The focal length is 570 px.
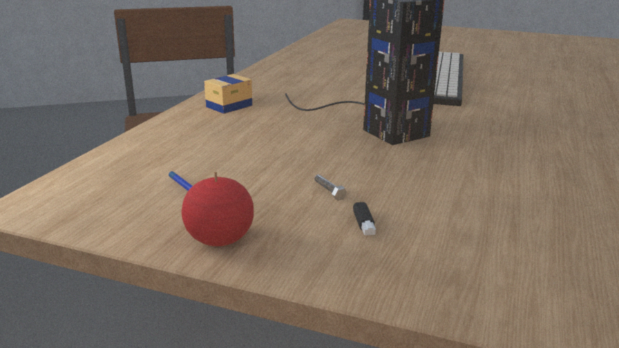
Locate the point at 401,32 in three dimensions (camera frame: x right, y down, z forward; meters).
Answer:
(0.123, -0.190, 0.762)

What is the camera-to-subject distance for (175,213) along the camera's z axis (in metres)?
0.641

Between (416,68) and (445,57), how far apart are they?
496mm

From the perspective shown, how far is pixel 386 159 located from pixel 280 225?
228 millimetres

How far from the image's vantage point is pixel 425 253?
57.0 cm

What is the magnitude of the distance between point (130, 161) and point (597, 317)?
0.580 meters

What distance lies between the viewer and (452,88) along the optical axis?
1.040 metres

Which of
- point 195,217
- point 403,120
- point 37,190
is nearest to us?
point 195,217

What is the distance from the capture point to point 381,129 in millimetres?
846

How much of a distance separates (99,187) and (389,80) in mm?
412

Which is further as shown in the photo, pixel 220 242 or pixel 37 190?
pixel 37 190

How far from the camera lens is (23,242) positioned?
0.599 m

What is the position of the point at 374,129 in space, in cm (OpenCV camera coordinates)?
(9.8, -6.7, 86.1)

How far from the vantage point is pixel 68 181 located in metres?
0.711

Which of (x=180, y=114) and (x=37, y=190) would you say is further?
(x=180, y=114)

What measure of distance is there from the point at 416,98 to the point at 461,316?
40.9 cm

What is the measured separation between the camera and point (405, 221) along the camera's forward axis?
2.060 feet

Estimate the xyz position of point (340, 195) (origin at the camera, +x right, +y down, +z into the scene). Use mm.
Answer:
(37, 26, 670)

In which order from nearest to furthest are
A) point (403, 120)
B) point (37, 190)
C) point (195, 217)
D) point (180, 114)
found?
1. point (195, 217)
2. point (37, 190)
3. point (403, 120)
4. point (180, 114)

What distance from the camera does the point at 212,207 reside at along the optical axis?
0.541 m

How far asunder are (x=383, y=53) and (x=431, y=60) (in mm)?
70

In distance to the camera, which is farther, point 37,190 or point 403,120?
point 403,120

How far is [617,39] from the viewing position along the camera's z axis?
5.050 feet
